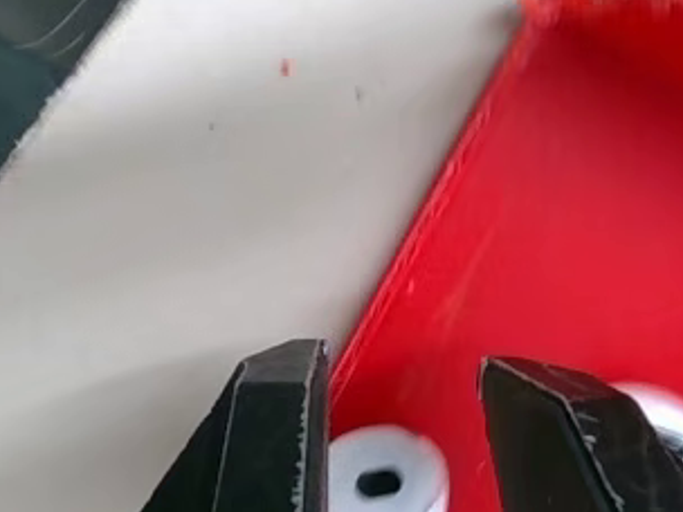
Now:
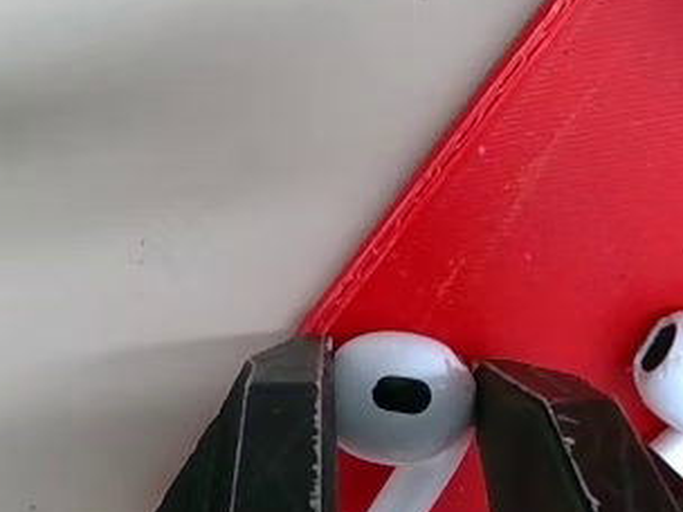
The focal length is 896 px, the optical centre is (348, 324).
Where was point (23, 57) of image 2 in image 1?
[40, 271]
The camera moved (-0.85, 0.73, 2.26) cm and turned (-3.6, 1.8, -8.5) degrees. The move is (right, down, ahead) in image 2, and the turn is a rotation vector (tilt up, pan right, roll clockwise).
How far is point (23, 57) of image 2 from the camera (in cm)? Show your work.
In image 1: (40, 271)
Lens distortion: small
With the camera's turn undone = (40, 271) rotated by (3.6, -1.8, 8.5) degrees = (22, 165)
Parallax in y = 165 - 57 = 108 px
Pixels from centre = 165 - 324 = -159 px
Depth = (focal length × move down - pixels from centre × move ahead) / parallax = (896 × 0.73 - (-159) × 2.26) / 108 = (654.08 - (-359.34)) / 108 = 1013.42 / 108 = 9.4 cm
